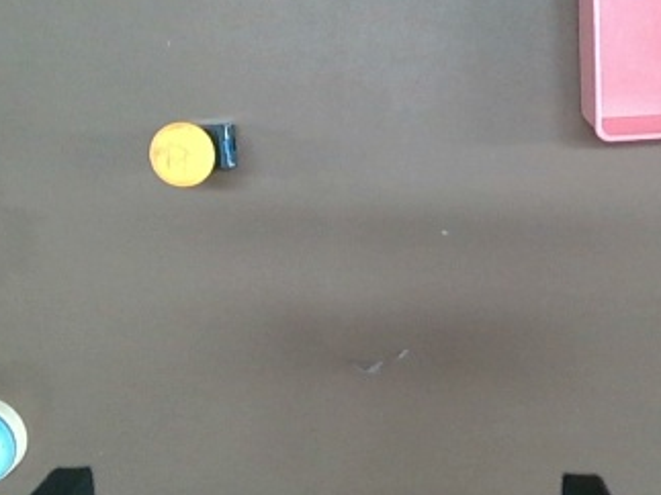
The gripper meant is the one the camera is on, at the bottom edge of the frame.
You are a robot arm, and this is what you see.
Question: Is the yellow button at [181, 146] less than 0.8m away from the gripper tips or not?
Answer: yes

